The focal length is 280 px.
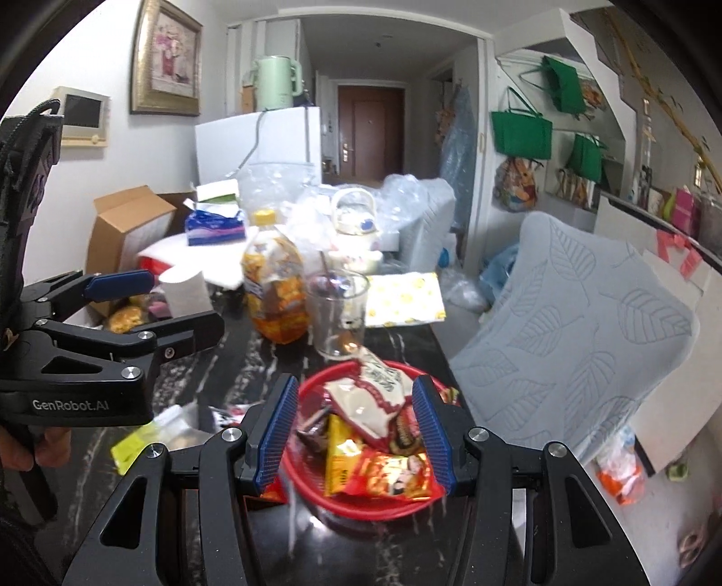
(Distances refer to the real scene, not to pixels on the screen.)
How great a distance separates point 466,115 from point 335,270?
2025 millimetres

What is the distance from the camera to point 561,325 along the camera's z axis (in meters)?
0.405

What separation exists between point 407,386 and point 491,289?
4.909ft

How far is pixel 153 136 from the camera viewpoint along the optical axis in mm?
627

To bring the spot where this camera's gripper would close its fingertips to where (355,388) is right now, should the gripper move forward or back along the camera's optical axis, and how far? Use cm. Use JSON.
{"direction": "forward", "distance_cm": 11.9}

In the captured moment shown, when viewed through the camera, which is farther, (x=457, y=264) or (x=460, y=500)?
(x=457, y=264)

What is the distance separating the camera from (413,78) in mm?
2567

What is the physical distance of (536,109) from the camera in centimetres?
127.9

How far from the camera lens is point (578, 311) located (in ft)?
1.232

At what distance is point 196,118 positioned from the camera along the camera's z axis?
89.4 cm

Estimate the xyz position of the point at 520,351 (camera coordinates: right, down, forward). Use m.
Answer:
(0.329, 0.087, 0.478)

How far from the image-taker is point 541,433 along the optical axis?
0.375 m

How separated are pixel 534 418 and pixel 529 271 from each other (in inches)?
11.57

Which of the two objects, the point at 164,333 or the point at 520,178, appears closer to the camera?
the point at 164,333

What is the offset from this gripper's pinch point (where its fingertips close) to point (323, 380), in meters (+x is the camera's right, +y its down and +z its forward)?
(-0.036, 0.042, 0.164)

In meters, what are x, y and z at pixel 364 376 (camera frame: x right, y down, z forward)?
(0.009, 0.064, 0.253)

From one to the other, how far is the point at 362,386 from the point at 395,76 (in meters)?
3.841

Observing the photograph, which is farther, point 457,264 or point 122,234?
point 457,264

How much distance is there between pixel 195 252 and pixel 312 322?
345mm

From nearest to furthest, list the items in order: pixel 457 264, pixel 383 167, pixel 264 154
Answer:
pixel 264 154
pixel 457 264
pixel 383 167

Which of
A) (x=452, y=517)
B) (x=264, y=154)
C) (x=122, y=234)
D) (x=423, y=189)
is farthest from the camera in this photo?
(x=264, y=154)

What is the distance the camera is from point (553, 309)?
0.429 metres

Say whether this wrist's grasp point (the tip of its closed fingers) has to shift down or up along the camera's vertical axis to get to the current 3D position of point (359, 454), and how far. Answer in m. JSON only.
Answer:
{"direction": "down", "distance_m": 0.092}

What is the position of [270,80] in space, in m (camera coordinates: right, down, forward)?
(-0.327, -0.871, 0.762)

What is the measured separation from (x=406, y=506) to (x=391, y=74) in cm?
384.1

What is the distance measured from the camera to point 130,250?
0.437 m

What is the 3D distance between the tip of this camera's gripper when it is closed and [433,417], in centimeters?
4.8
